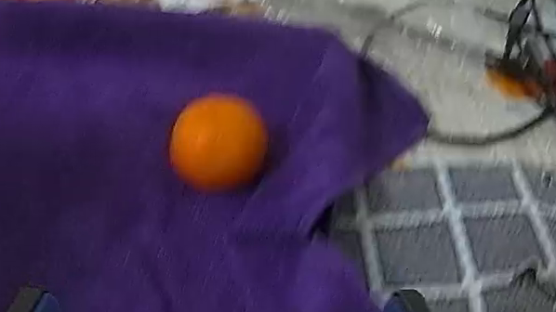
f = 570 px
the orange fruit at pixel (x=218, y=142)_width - 1.7 inches
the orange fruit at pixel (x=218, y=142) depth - 9.5 inches
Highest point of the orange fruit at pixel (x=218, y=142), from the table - 1.5 inches
